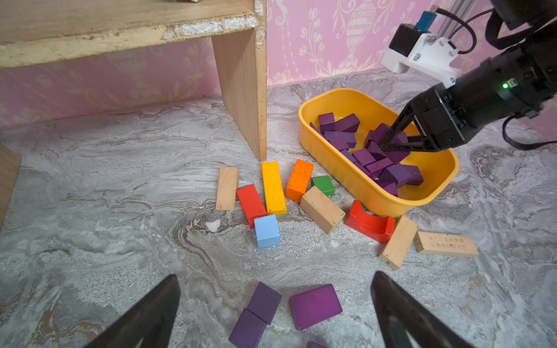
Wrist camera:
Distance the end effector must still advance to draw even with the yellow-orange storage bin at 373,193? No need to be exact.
17 cm
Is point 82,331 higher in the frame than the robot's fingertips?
no
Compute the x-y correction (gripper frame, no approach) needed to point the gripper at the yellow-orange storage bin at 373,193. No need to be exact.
right by 14 cm; down by 6 cm
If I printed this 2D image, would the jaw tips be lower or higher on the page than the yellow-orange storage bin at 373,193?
lower
